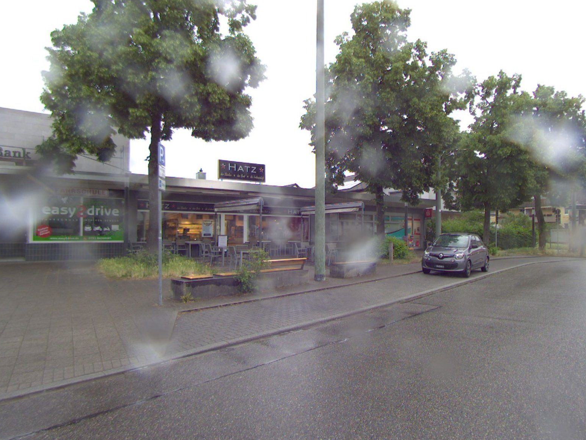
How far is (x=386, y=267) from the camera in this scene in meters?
14.7

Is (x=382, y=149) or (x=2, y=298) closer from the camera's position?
(x=2, y=298)

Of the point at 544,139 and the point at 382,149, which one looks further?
the point at 544,139

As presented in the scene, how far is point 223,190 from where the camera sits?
19928 millimetres

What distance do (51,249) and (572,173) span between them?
32115mm

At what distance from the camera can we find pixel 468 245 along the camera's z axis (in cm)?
1356

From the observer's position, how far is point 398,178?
64.2 feet

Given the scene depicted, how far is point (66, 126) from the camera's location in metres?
11.3

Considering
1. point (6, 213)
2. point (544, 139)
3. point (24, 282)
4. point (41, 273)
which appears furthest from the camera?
point (544, 139)

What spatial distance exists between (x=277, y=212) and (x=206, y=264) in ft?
30.7

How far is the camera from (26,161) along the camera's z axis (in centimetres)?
1543

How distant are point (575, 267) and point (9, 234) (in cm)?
2146

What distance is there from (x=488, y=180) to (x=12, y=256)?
2619cm

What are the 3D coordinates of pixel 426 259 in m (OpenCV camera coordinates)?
(4.96, 1.40, 13.80)

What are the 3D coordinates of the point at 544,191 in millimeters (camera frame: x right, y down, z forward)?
(20527, -2187, 30227)

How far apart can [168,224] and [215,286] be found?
17.9m

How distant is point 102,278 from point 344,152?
1494cm

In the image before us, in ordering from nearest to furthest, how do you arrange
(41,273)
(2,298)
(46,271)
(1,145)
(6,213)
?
(2,298)
(41,273)
(46,271)
(1,145)
(6,213)

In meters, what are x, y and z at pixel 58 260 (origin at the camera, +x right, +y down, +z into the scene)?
(-9.78, 1.63, 15.65)

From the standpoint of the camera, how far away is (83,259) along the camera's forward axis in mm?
16505

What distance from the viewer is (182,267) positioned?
42.4ft

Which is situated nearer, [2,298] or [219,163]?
[2,298]

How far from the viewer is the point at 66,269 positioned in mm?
12905
